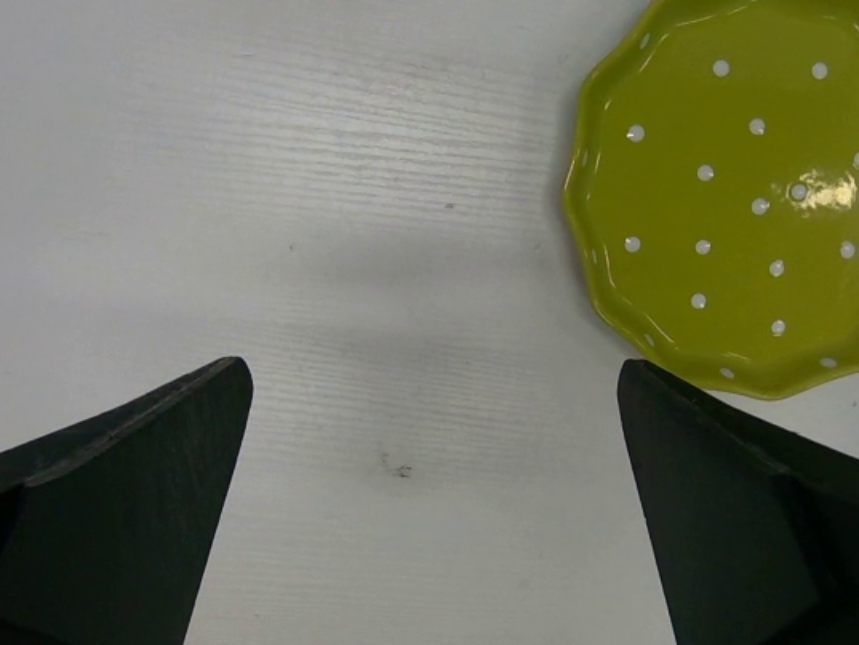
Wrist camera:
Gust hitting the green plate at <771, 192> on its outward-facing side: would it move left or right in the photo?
left
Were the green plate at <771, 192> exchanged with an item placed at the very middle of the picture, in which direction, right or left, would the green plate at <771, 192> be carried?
left
